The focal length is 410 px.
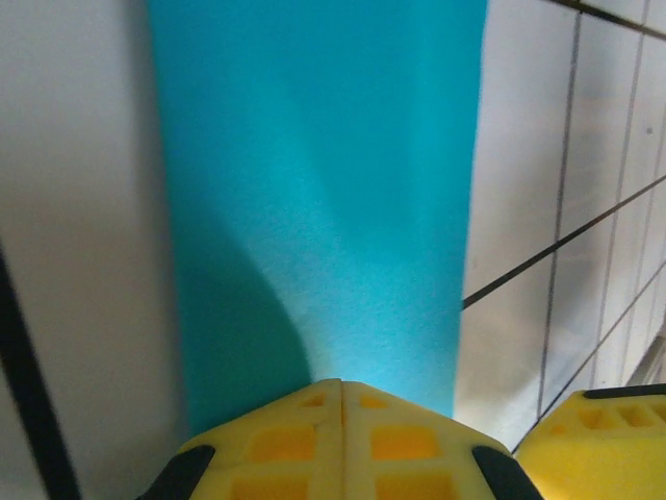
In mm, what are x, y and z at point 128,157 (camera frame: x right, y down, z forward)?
(-31, -14, 62)

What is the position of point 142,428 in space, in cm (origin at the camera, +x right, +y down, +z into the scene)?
(-3.3, 3.1, 7.1)

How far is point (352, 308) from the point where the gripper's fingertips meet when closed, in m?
0.022

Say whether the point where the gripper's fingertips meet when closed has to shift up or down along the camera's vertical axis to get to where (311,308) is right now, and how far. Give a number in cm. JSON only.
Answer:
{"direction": "up", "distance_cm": 2.2}

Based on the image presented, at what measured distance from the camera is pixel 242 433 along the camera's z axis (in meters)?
0.068

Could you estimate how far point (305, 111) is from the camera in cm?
8.2

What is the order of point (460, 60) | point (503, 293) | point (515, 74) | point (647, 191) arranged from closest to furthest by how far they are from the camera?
point (460, 60) < point (515, 74) < point (503, 293) < point (647, 191)

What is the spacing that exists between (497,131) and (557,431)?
0.103 meters

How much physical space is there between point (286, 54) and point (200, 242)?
0.126 feet

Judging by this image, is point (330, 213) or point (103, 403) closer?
point (103, 403)

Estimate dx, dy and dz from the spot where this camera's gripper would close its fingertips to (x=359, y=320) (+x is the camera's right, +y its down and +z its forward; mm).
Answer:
(6, -17, 10)

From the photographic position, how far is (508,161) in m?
0.145

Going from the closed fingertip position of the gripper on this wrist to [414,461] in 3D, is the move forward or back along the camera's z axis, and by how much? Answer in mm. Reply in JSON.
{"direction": "back", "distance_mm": 33}

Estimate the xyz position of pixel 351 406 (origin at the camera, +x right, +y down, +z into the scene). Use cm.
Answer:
(0.4, 2.9, 7.7)

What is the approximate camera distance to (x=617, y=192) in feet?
0.822

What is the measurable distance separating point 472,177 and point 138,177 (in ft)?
0.331

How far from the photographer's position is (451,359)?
5.54 inches

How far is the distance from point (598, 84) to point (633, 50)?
0.053 metres

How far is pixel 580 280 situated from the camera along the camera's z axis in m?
0.229

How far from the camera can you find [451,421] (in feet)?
0.237

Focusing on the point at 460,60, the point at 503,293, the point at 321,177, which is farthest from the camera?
the point at 503,293

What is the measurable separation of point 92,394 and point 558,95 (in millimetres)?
184

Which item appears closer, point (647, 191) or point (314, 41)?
point (314, 41)

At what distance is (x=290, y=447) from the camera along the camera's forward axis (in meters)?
0.073

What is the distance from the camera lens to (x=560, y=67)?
161mm

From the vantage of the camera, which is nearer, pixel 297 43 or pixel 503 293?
pixel 297 43
